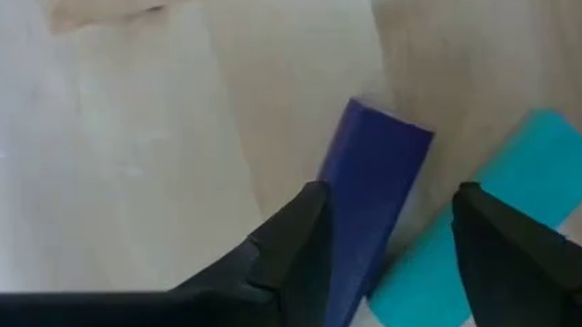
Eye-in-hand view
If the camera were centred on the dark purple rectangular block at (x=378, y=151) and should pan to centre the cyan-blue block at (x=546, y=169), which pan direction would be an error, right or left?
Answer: left
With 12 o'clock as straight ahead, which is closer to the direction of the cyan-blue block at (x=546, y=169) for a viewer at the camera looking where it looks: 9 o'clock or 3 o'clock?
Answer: 3 o'clock
